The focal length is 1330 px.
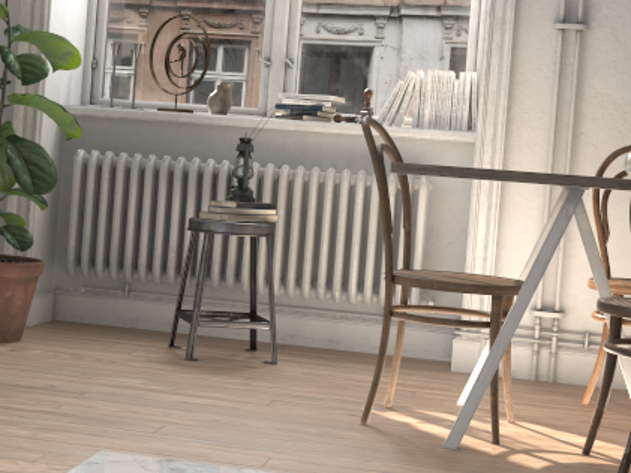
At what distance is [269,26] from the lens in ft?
19.1

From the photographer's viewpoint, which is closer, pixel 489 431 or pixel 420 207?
pixel 489 431

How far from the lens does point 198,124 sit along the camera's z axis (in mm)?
5657

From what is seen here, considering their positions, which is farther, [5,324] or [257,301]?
[257,301]

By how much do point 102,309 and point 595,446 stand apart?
98.3 inches

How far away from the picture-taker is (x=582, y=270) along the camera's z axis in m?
5.16

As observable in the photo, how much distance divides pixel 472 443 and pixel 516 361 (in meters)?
1.40

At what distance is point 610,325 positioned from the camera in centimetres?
378

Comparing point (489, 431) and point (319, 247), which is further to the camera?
point (319, 247)

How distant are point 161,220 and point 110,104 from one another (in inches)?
25.7

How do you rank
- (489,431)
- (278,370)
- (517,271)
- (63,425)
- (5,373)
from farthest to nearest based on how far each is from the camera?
(517,271)
(278,370)
(5,373)
(489,431)
(63,425)

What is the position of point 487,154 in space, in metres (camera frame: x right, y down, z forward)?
(0.66, -0.32, 5.19)

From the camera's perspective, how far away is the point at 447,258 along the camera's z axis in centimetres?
551

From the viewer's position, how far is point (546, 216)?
5137mm

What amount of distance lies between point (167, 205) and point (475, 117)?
4.35 feet

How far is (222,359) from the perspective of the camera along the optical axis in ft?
16.5

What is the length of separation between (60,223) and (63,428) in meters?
2.34

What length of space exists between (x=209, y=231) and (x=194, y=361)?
488 millimetres

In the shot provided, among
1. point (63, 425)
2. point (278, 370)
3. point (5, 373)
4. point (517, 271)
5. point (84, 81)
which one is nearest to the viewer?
point (63, 425)

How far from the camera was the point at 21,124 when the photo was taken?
5474 millimetres

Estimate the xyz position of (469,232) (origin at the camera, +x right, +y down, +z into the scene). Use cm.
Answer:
(60, -2, 522)

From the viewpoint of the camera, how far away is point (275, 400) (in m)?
4.26

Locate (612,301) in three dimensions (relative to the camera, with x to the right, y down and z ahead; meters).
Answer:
(0.80, 0.18, 3.69)
